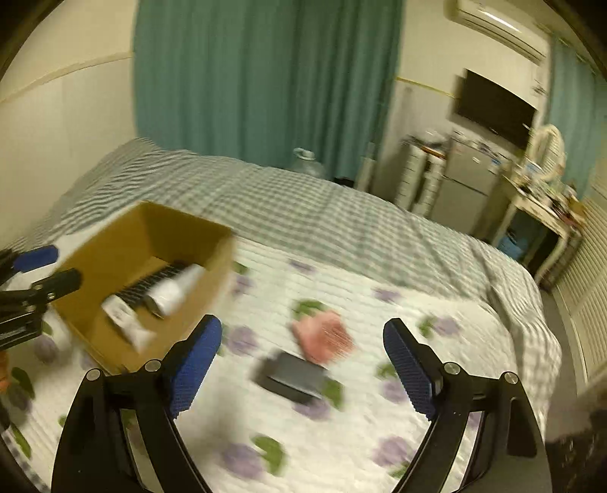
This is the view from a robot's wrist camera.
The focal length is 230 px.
Input: Find the real distance, not the image one, between the dark grey box seen at <292, 376> and the pink card pack seen at <323, 334>. Report lengths in mm.
Output: Straight line: 82 millimetres.
Input: does the camera sit more than 700 millimetres from the pink card pack seen at <323, 334>
Write 1 for yes and 0 for no.
Output: 0
Input: Give an estimate of the distance between the open cardboard box seen at <114, 247> and the spot at pixel <238, 101>. Report lengths in mm.
Output: approx 1497 millimetres
